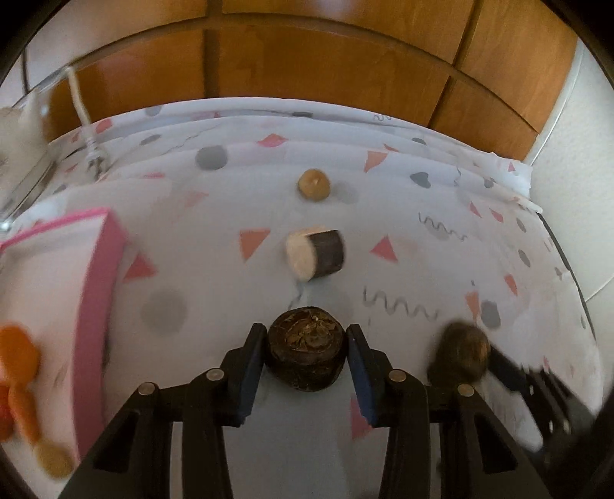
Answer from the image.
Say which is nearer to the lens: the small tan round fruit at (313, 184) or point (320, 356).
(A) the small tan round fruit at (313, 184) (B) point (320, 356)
B
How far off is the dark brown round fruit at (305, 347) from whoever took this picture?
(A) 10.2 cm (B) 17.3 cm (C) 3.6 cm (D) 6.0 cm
A
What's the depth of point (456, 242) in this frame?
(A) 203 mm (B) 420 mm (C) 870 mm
A
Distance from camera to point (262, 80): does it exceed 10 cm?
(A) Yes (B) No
A
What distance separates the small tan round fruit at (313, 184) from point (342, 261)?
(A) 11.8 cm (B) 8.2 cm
B
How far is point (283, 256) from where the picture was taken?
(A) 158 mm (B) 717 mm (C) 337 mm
A
